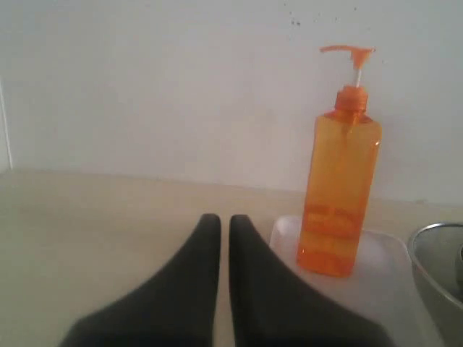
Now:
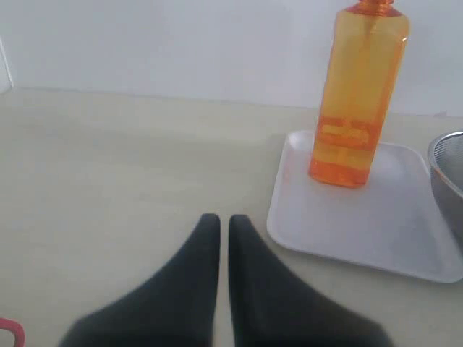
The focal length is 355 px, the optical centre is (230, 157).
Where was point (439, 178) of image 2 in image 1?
[419, 272]
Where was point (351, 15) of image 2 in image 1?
[329, 121]
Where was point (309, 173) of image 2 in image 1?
[297, 261]
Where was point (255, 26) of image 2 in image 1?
[246, 118]
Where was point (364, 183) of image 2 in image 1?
[350, 272]
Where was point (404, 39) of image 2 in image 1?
[376, 143]
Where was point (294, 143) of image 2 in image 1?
[282, 229]
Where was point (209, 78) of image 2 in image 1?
[202, 162]
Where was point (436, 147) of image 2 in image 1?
[416, 239]
